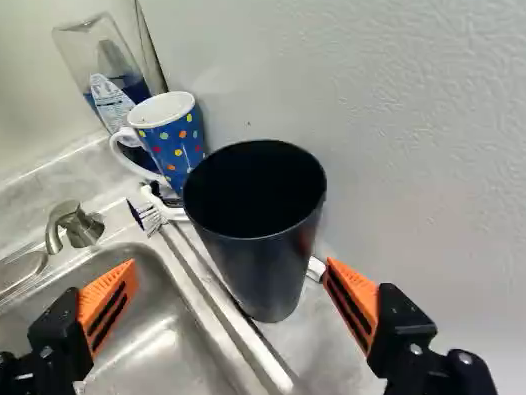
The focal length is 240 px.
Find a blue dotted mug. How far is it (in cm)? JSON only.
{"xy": [164, 121], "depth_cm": 27.4}
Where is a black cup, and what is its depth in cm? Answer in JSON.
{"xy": [255, 195], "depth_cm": 20.1}
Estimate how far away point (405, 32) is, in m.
0.099
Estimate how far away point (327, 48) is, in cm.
13.2
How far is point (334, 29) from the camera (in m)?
0.123
